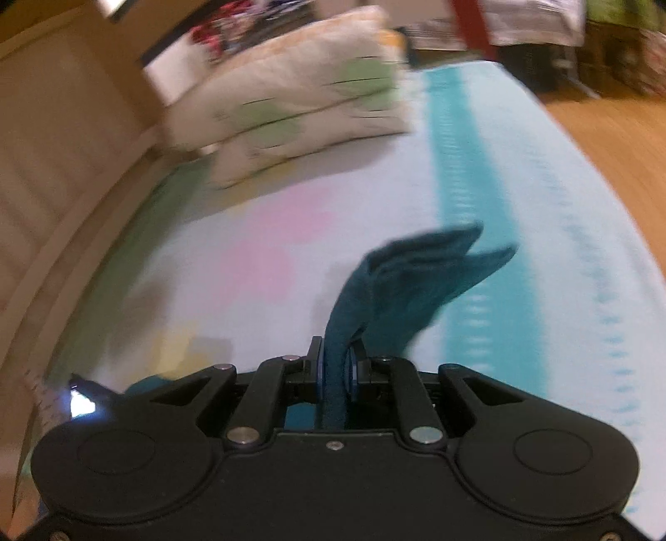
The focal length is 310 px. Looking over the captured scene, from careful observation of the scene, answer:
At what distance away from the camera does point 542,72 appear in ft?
3.298

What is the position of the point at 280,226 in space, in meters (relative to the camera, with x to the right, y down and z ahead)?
(-0.109, -0.105, 0.558)

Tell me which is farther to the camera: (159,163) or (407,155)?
(159,163)

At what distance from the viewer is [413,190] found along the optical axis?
1.543 ft

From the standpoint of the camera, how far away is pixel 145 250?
0.807 metres

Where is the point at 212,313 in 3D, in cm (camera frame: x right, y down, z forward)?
(-21.1, 5.1, 48.1)

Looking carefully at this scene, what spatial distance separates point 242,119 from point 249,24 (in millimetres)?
1276

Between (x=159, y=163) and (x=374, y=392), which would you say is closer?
(x=374, y=392)

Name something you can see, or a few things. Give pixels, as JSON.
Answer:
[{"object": "wooden headboard", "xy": [62, 166]}, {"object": "teal pants", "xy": [399, 283]}]

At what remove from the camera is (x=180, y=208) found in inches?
34.91

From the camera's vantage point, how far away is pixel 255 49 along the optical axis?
1.936 feet

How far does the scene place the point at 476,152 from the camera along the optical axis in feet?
1.547

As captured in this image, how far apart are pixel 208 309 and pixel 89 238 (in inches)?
27.72

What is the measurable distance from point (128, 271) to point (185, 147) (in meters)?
0.404

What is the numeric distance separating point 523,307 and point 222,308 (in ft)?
1.407

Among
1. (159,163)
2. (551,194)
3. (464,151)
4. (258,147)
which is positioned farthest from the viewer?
(159,163)

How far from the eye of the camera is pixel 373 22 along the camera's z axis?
45.5cm

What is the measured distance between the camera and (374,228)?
45.1 cm
